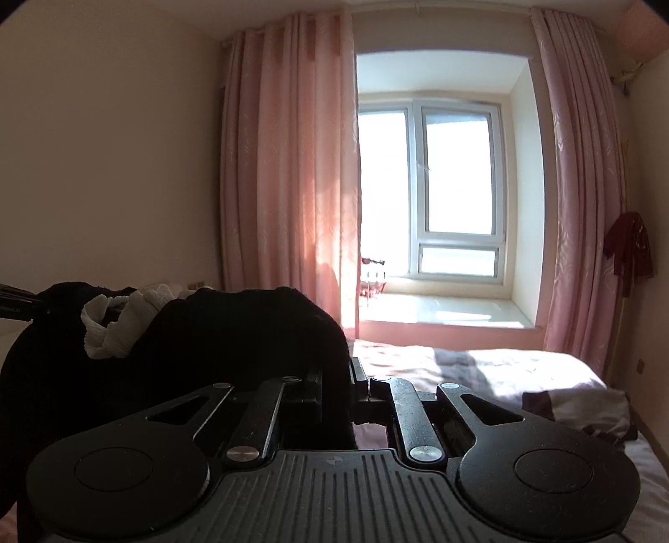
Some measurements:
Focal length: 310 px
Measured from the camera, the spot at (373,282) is 246 cm away.
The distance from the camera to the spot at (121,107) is 126 cm.
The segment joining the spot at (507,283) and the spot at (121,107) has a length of 306 cm.
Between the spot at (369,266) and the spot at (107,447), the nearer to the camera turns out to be the spot at (107,447).
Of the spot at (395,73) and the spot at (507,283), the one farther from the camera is the spot at (507,283).
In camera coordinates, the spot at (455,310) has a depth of 215 cm.
